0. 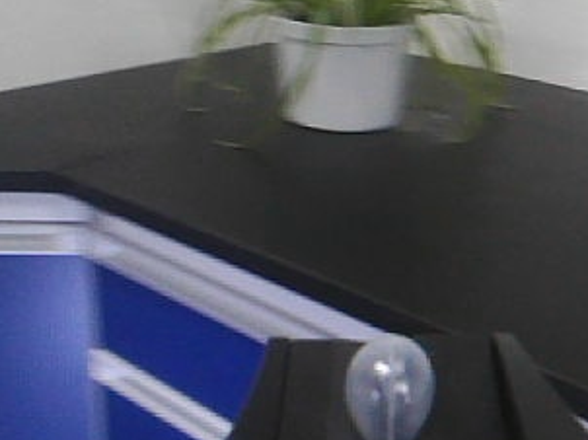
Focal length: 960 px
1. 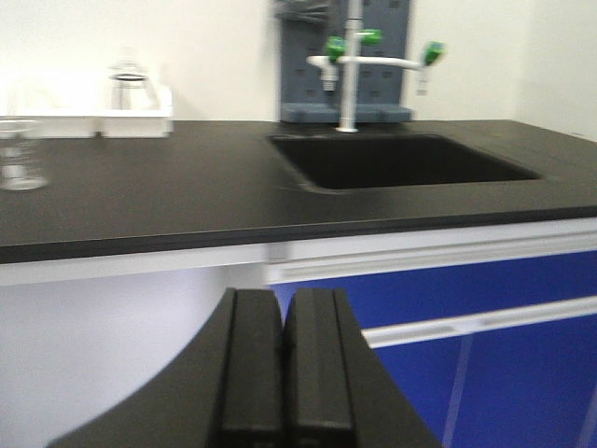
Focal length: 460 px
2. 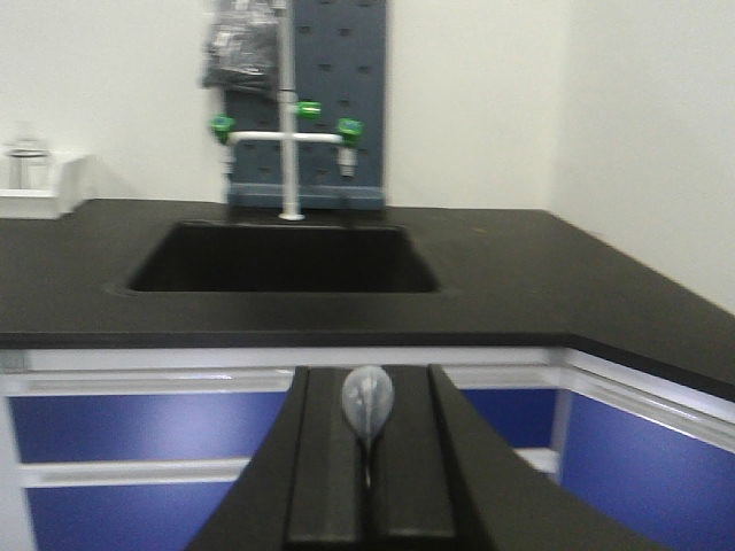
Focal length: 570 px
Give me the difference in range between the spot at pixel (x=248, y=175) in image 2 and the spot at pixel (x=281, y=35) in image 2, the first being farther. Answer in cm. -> It's 18.3cm farther away.
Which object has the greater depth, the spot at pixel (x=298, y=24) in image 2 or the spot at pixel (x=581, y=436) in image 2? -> The more distant is the spot at pixel (x=298, y=24) in image 2.
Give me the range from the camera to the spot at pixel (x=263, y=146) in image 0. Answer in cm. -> Approximately 107.7cm.
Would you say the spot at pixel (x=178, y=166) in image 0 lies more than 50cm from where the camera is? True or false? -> true
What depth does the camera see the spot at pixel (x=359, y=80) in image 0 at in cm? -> The depth is 108.8cm.
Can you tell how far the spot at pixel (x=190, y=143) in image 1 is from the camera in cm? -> 104.0cm, roughly.
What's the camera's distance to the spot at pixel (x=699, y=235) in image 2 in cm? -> I'd say 94.7cm.
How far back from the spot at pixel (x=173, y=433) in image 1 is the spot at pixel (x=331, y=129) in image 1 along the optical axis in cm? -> By about 115.2cm.
